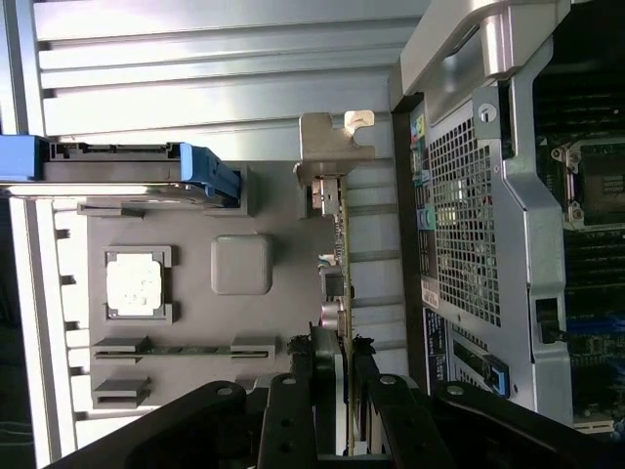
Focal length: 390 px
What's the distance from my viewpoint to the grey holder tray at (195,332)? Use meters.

Around 0.326 m.

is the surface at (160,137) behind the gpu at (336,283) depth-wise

yes

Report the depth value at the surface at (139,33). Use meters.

Estimated at 0.325 m.

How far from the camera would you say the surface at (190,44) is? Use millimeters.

That's 326 mm.

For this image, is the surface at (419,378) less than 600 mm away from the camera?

yes

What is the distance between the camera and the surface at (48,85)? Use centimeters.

I'd say 32.6 cm.

